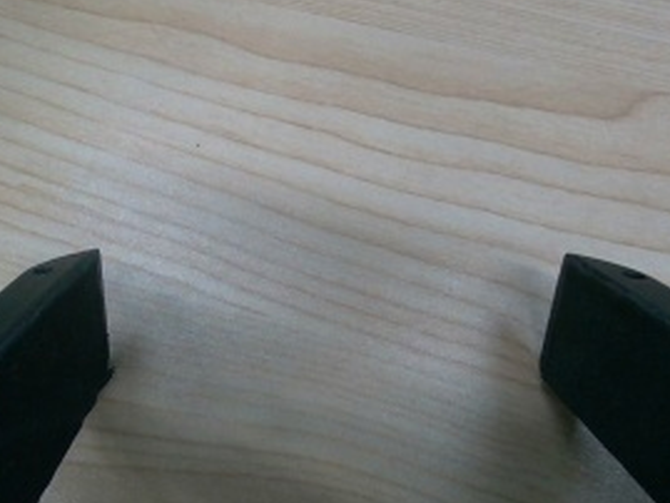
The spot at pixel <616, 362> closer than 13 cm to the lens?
yes
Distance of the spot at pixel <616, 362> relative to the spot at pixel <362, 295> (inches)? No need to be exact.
2 in
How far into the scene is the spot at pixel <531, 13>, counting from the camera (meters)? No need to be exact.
0.15 m
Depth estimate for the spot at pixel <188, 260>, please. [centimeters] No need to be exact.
11 cm
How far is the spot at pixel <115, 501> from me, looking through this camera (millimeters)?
86 mm
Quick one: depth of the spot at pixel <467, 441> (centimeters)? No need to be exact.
10 cm
